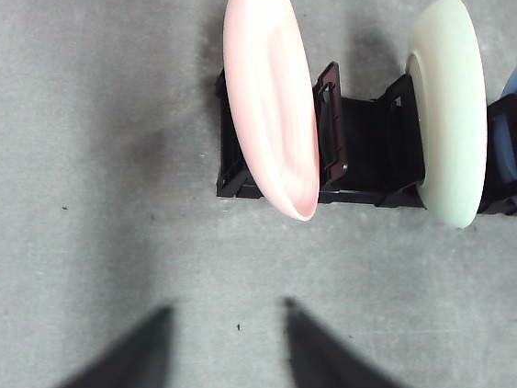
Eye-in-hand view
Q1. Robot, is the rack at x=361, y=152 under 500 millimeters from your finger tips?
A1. yes

